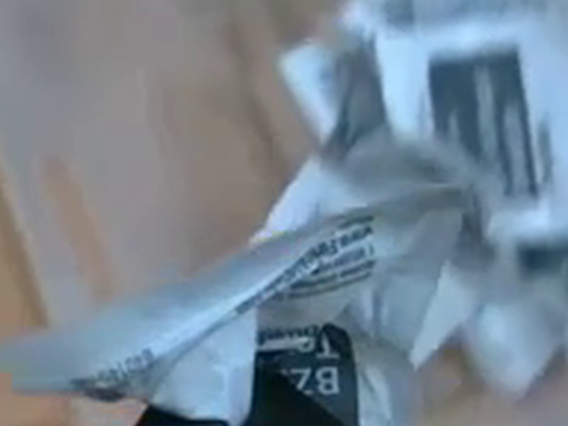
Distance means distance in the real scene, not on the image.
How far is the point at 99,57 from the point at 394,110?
8.4 centimetres

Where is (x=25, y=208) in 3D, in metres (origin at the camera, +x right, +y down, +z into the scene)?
(-0.073, -0.001, 0.263)

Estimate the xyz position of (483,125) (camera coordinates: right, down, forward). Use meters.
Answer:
(0.043, -0.019, 0.221)

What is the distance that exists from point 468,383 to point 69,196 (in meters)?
0.11

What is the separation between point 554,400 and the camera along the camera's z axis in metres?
0.23

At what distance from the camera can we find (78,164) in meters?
0.26

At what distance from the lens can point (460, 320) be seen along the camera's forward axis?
22.9cm

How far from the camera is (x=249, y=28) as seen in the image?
0.25 m

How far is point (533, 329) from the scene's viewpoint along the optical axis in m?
0.22

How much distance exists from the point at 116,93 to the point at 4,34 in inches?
1.55

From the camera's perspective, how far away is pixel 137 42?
0.842 ft

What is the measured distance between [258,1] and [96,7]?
4.5 centimetres

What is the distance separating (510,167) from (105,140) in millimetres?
105

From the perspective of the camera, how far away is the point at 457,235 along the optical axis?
22.4 centimetres

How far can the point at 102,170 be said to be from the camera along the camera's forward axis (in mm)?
258

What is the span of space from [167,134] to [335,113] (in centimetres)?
4.8

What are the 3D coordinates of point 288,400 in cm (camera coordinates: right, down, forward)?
(0.0, 1.9, 9.6)

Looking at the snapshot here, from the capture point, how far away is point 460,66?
8.81 inches
